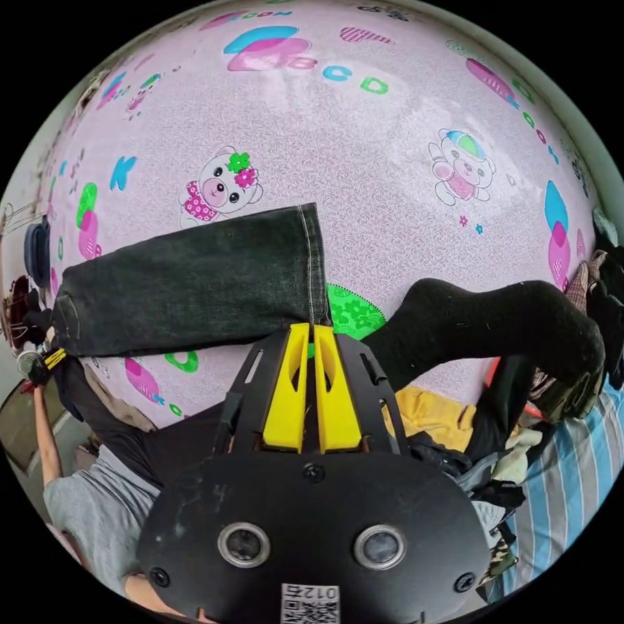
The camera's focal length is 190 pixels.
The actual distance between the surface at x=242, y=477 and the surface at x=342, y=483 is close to one inch.
